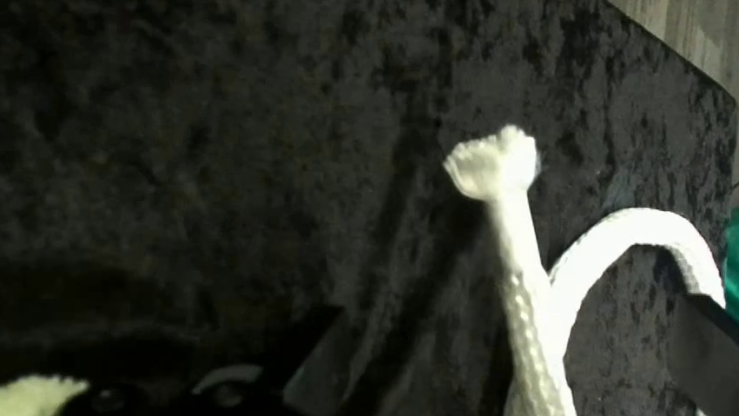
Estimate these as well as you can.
Which one's further back, the spot at (43, 319) or the spot at (449, 142)?
Answer: the spot at (449, 142)
The spot at (144, 284) and the spot at (407, 68): distance?
Answer: 3.3 in
I'm trying to figure out if the spot at (392, 202) or the spot at (637, 90) is closer to the camera. Which?
Answer: the spot at (392, 202)
